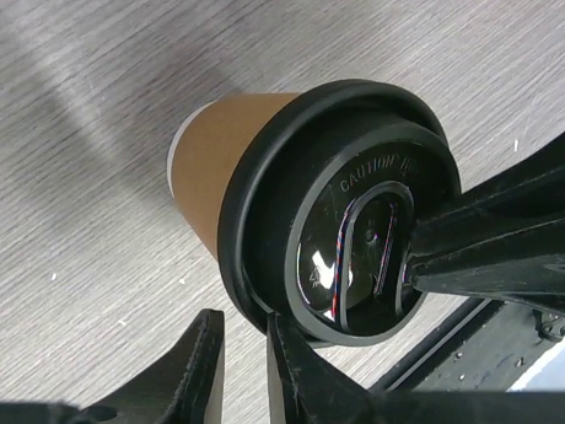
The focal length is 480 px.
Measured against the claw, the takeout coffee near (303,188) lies right.
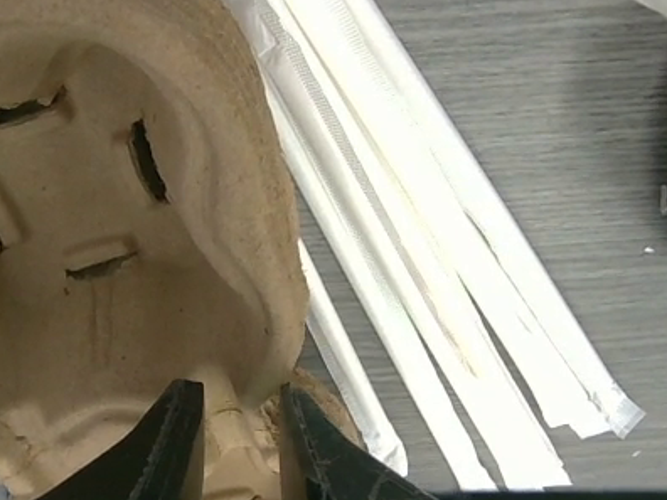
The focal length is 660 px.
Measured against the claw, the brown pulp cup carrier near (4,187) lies left.
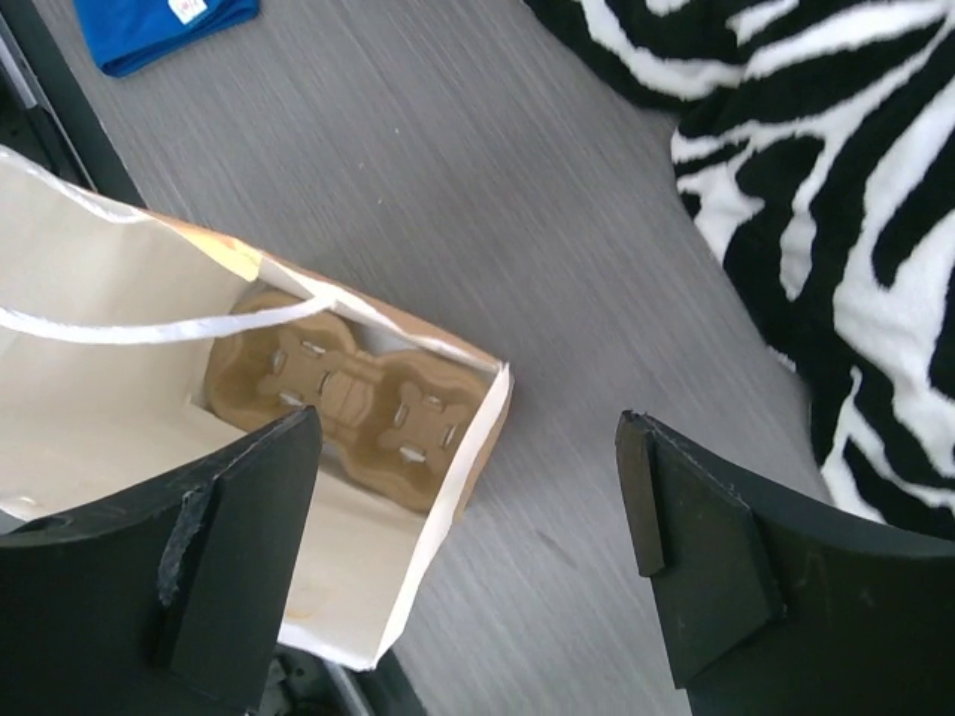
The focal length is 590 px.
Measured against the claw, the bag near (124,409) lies left.
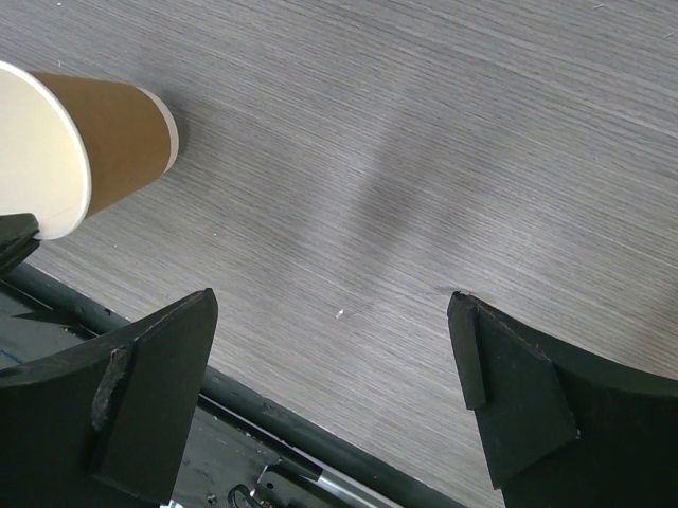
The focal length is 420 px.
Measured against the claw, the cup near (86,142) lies left.
